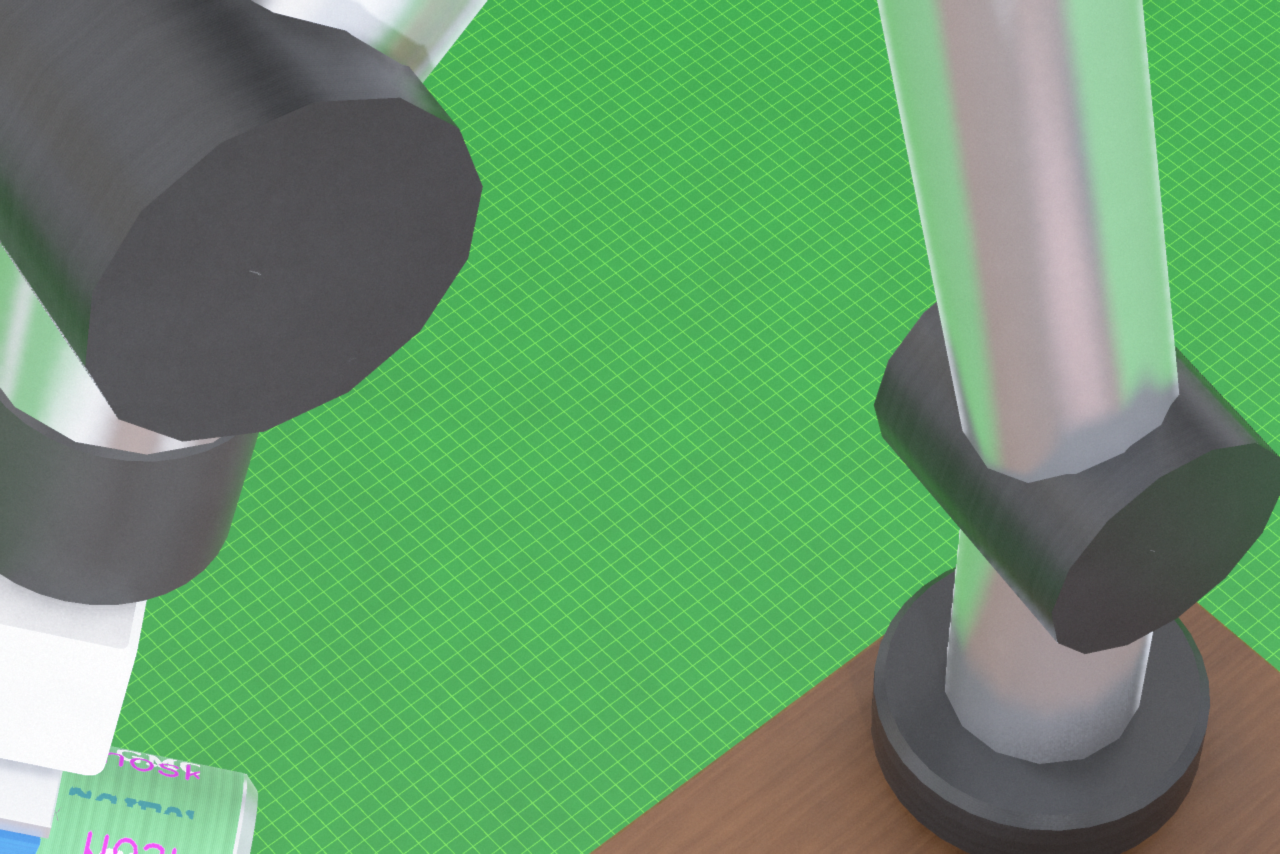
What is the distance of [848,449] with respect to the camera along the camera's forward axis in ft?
7.58

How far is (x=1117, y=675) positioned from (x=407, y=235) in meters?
0.53

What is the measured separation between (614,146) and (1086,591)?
4.692ft

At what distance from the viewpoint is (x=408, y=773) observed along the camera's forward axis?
2.15 metres

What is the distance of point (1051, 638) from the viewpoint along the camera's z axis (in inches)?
45.72

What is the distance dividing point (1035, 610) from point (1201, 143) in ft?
4.69

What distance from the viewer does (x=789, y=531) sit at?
2.27m

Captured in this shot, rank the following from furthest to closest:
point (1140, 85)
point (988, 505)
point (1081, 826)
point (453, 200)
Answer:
1. point (1081, 826)
2. point (988, 505)
3. point (1140, 85)
4. point (453, 200)

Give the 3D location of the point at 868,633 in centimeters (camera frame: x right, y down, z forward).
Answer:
(15.1, 13.6, 221.6)

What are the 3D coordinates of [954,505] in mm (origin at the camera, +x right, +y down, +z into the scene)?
(106, 26, 1126)

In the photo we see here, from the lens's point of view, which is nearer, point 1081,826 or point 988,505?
point 988,505

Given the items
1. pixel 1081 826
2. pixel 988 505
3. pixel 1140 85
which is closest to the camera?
pixel 1140 85

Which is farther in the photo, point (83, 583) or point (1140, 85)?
point (1140, 85)

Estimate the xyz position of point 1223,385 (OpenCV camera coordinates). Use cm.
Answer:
(40.7, -2.9, 234.2)

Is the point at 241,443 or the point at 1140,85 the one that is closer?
the point at 241,443

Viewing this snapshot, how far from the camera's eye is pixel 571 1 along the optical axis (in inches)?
101.83

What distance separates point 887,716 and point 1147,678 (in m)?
0.10

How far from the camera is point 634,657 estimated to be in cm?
220.7

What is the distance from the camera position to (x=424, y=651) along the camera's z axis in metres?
2.21

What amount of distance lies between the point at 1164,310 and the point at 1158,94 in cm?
150.5

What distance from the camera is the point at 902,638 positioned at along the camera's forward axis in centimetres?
125.8

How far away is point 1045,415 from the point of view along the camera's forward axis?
3.451 feet

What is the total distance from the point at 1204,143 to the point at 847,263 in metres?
0.29
